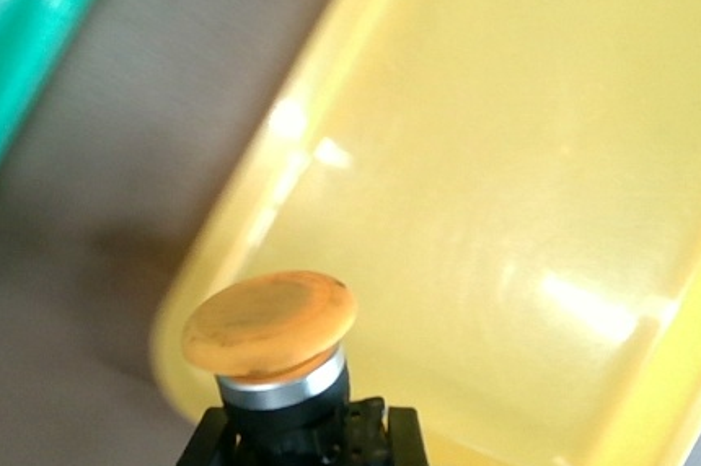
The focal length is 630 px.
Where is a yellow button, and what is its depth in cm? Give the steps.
Position in the image: (266, 328)
Edge pixels: (183, 345), (356, 310)
Apparent size = √((356 - 183)² + (345 - 310)²) = 177 px
Physical size ≈ 3.9 cm
Distance = focal length · physical size / apparent size = 630 · 3.9 / 177 = 13.9 cm
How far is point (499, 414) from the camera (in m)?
0.307
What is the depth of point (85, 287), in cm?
23.4
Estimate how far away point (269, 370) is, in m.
0.132
